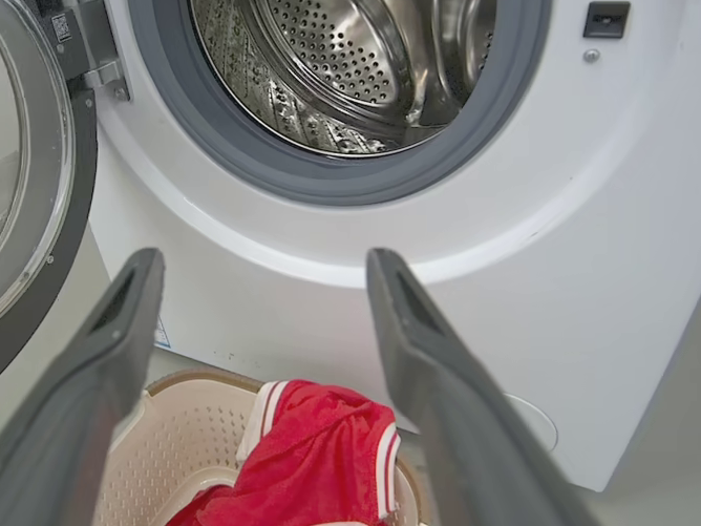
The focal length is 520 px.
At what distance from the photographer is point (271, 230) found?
536 millimetres

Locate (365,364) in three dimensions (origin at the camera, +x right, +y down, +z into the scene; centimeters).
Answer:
(1.4, 11.0, 58.4)

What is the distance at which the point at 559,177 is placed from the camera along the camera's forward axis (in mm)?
412

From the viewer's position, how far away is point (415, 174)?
1.469 ft

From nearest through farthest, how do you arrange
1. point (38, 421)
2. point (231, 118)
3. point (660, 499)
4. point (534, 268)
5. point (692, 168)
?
point (38, 421)
point (692, 168)
point (534, 268)
point (231, 118)
point (660, 499)

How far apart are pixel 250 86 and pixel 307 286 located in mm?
357

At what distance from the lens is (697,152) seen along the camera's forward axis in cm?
35.7

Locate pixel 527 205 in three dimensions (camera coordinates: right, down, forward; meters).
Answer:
(0.135, -0.046, 0.433)

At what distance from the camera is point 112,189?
557 millimetres

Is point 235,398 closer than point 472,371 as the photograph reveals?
No

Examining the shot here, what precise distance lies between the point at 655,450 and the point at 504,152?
1.476ft

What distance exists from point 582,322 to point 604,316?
0.017 meters

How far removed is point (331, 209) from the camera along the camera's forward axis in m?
0.498

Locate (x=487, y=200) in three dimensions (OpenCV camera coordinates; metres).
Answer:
(0.108, -0.052, 0.443)

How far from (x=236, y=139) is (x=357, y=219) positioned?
0.477ft

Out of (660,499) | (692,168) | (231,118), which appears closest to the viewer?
(692,168)

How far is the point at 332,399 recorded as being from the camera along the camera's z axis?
503 mm

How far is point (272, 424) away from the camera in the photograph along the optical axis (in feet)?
1.659

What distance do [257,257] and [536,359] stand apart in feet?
0.920

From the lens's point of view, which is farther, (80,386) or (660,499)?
(660,499)

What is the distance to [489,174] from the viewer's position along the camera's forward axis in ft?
1.411

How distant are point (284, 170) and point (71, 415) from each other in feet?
1.451

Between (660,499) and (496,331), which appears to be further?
(660,499)
